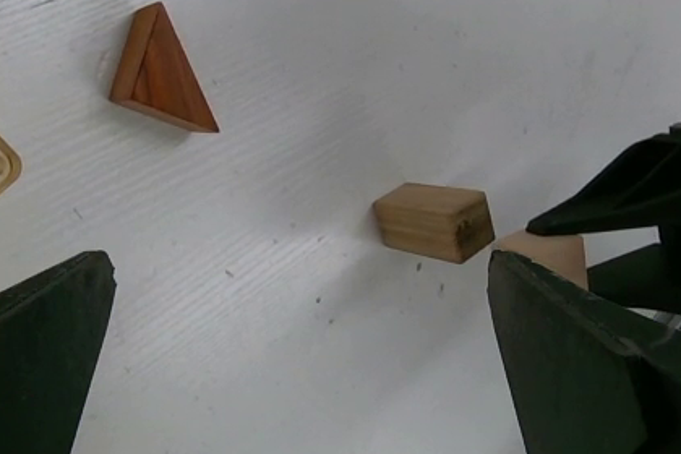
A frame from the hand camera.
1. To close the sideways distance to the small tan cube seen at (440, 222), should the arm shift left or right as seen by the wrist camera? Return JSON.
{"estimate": "right"}
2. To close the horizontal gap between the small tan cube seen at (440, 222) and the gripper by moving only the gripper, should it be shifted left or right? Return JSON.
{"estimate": "right"}
